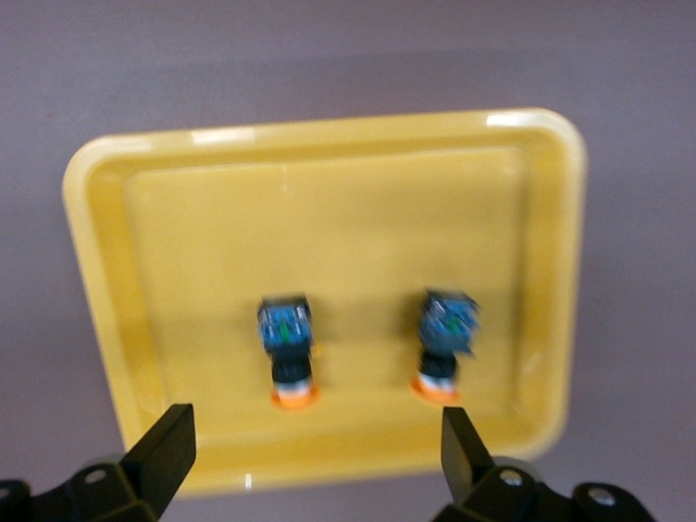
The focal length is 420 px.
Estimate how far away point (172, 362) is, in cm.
32.6
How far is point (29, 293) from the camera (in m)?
0.306
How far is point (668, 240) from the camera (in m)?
0.330
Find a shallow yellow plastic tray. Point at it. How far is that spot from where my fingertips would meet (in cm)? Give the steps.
Where the fingertips would meet: at (323, 415), depth ≈ 16.4 cm
Shallow yellow plastic tray: at (327, 295), depth ≈ 32.3 cm
Forward = object depth − fingertip depth = 32.3 − 16.4 = 15.9 cm
Right of the fingertips ≈ -0.7 cm
Down from the fingertips ≈ -3.5 cm
Straight-line distance = √(forward² + right² + down²) = √(15.9² + (-0.7)² + (-3.5)²) = 16.3 cm
